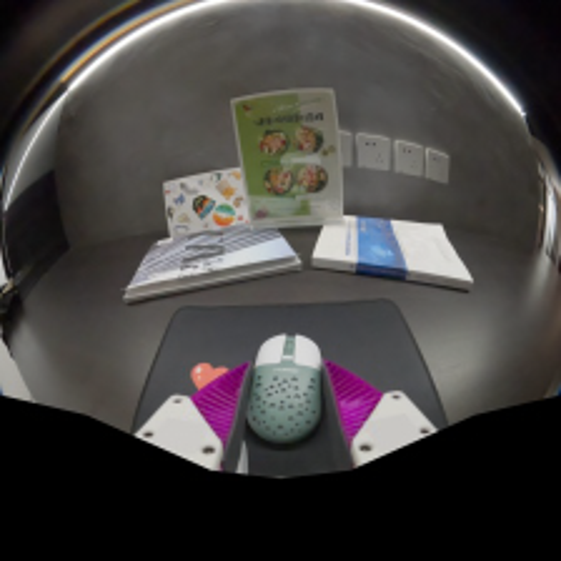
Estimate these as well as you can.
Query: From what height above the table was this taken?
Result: 7.4 inches.
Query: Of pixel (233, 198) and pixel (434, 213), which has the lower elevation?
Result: Pixel (434, 213).
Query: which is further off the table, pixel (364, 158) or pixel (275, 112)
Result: Pixel (275, 112).
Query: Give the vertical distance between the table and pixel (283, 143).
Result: 7.9 inches.
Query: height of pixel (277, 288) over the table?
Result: 0.0 inches.
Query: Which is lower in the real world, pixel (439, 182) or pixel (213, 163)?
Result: Pixel (439, 182).
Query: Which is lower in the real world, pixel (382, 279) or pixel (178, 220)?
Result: Pixel (382, 279).
